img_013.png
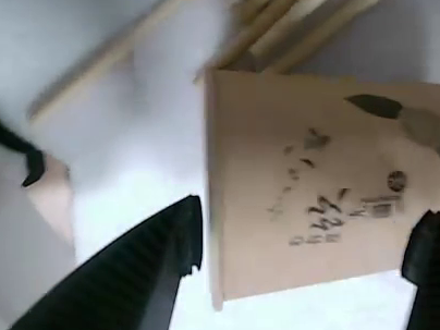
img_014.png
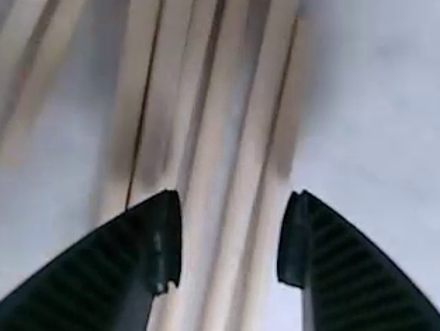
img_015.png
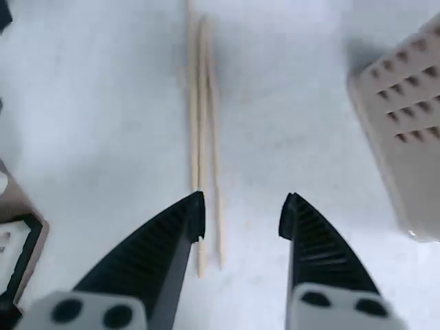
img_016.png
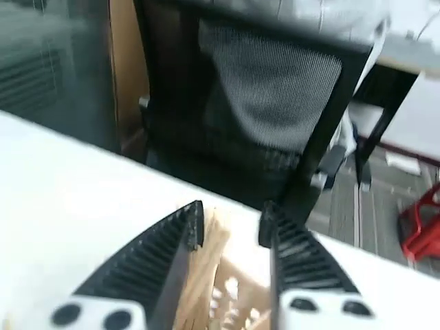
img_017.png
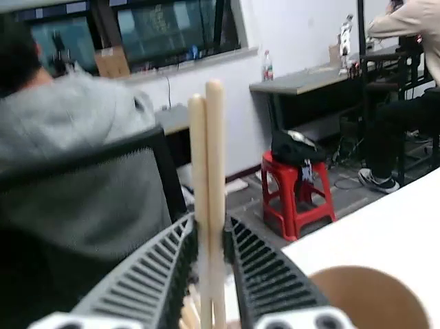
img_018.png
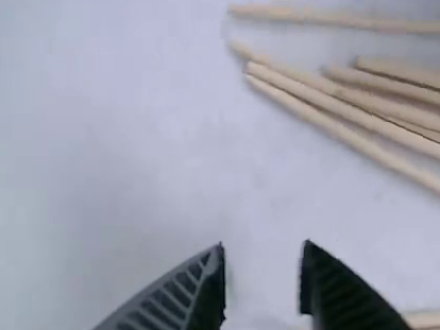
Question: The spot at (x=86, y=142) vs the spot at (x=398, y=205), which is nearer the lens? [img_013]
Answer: spot at (x=398, y=205)

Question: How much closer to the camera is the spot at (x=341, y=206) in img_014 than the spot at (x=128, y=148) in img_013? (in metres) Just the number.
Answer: 0.045

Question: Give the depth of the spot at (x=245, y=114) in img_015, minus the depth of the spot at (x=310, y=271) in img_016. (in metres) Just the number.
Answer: 0.155

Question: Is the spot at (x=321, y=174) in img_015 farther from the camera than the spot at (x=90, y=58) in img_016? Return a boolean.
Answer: False

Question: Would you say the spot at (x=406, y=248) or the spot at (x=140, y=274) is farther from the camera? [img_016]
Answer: spot at (x=406, y=248)

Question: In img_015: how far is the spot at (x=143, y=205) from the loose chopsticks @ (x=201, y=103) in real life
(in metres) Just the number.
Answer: 0.090

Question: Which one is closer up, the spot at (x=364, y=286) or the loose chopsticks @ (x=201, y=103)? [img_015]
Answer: spot at (x=364, y=286)

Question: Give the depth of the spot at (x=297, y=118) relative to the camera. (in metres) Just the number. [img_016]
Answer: 0.611

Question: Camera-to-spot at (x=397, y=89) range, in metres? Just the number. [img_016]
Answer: 1.679

